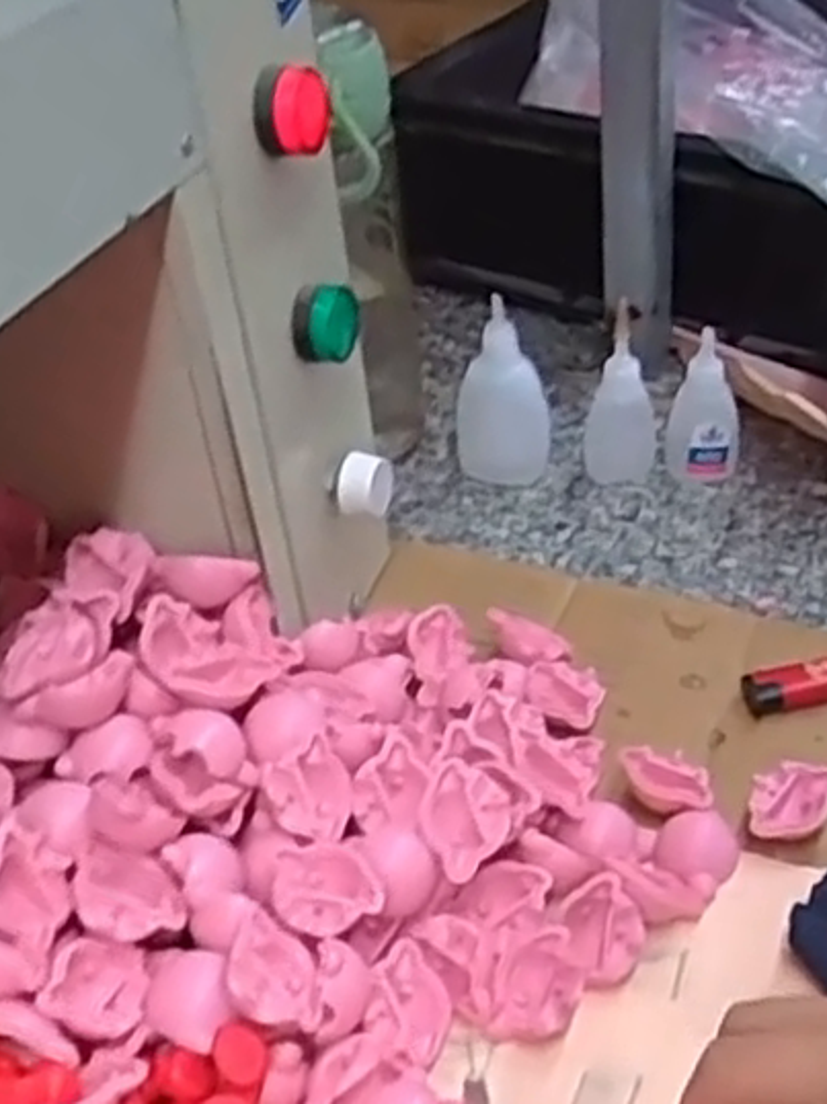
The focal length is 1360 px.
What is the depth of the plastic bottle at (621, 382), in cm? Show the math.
Edges: (621, 299), (621, 484)
Physical size ≈ 8.9 cm
Size in the image = 484 − 299 = 185 px
Distance from the camera = focal length × physical size / size in the image = 1360 × 8.9 / 185 = 65.4 cm
